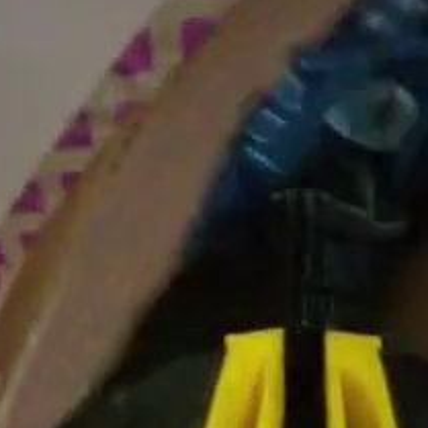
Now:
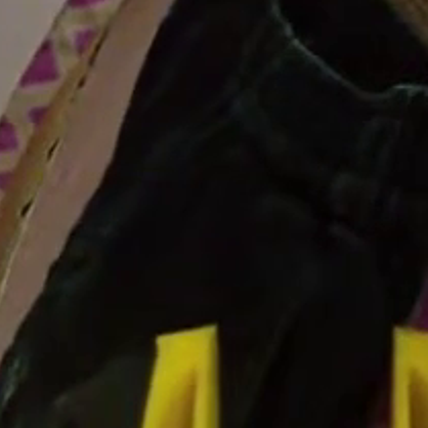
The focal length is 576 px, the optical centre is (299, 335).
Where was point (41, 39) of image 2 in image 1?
[80, 105]
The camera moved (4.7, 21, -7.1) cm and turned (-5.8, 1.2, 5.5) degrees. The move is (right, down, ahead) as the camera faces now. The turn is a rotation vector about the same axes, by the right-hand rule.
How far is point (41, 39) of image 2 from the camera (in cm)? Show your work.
Same point in image 1: (80, 105)
Lens distortion: too large to triangulate
Estimated depth: about 240.6 cm
